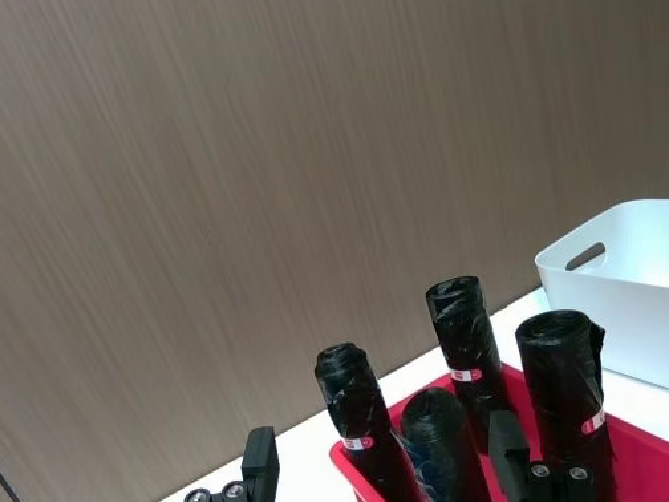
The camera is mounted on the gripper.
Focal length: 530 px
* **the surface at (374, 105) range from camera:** 583 mm
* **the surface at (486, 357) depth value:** 429 mm
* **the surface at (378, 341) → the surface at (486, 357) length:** 217 mm
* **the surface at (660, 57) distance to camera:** 744 mm
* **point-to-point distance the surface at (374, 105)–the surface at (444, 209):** 152 mm
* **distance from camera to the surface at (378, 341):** 632 mm
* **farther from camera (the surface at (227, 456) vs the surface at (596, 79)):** the surface at (596, 79)
